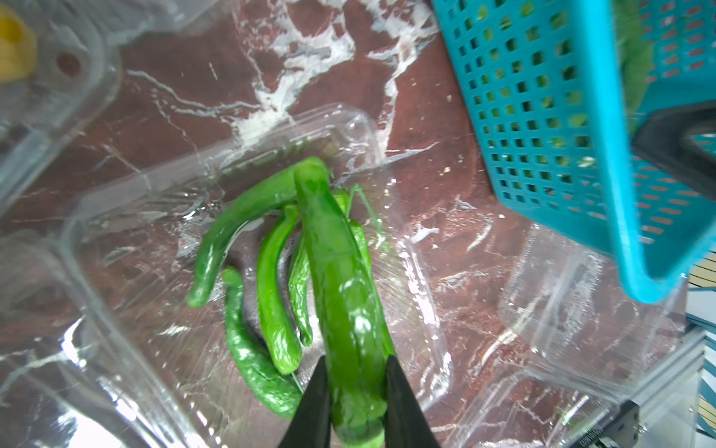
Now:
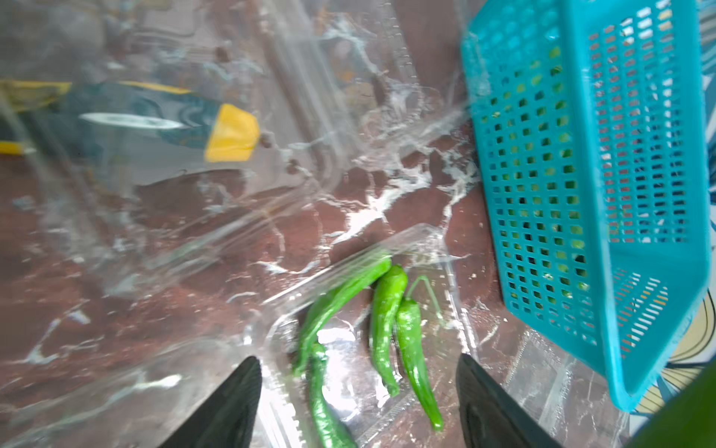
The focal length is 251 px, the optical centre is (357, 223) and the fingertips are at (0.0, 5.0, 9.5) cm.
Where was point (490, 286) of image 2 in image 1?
[475, 178]
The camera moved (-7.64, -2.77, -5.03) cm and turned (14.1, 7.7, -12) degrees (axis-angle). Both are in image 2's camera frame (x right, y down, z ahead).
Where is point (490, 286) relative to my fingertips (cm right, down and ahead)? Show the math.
Match in image 1: (475, 178)
Lens distortion: small
With the camera's turn undone = (475, 178) rotated by (-14.1, -7.7, 12) degrees = (436, 261)
Disparity in x = 436 - 490 = -54 px
Pixels from centre = 436 - 357 = 79 px
Depth = (focal length * move right - pixels from centre * move ahead) / disparity = (251 * (-7.64) - 79 * (-5.03)) / (-54) = (-1917.64 - (-397.37)) / (-54) = -1520.27 / (-54) = 28.2 cm
Right of the camera ~ 15.1 cm
Down from the camera ~ 6.6 cm
Offset = (right, down, depth) - fingertips = (15.1, 6.6, 28.2) - (0.0, 5.0, 9.5) = (15.1, 1.6, 18.7) cm
Would the fingertips close on that exact spot? no
